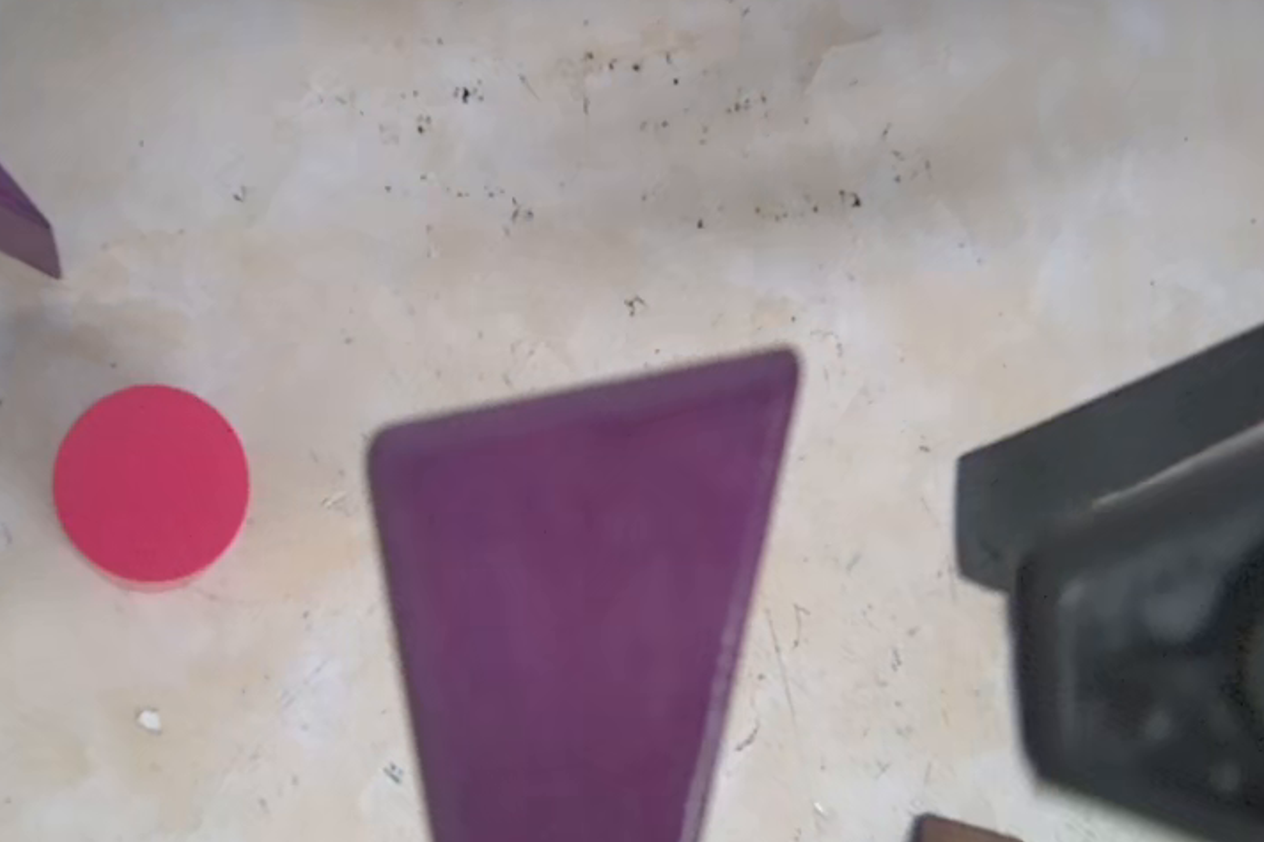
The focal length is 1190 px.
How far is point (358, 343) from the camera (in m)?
0.232
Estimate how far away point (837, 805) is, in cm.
25.1
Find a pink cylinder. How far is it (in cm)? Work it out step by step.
Position in the image: (149, 481)
Endpoints: (81, 414), (222, 554)
Apparent size = √((222 − 81)² + (554 − 414)²) = 199 px
Actual size ≈ 3.0 cm
Depth = focal length × actual size ÷ apparent size = 1190 × 3.0 ÷ 199 = 17.9 cm
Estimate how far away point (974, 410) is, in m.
0.274
